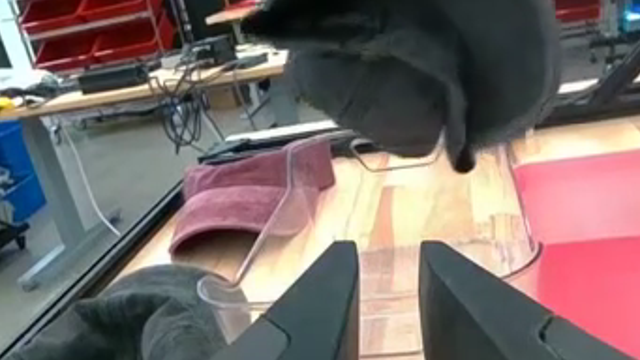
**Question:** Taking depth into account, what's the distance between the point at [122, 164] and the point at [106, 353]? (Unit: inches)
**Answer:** 139.6

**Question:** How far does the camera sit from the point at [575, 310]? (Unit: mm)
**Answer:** 399

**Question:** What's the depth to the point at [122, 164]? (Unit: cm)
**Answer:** 378.6

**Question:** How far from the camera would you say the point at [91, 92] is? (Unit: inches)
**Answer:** 91.6

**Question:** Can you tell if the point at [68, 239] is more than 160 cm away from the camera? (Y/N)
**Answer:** Y

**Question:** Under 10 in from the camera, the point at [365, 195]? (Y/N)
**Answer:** N

